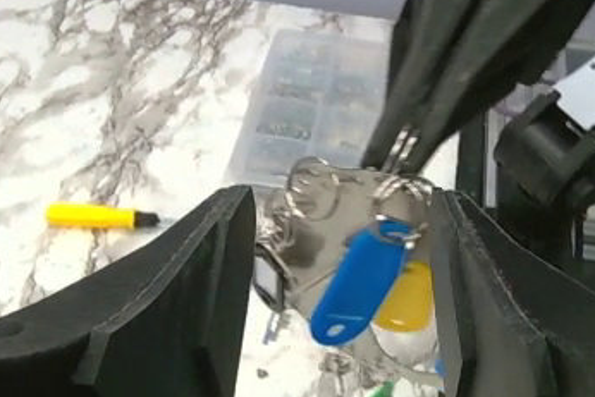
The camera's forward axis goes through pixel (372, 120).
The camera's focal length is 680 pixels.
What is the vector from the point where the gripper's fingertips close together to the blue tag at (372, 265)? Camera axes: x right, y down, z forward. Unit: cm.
0.7, 2.6, 5.7
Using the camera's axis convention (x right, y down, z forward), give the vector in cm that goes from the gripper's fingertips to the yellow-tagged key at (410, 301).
2.0, 4.2, 7.8
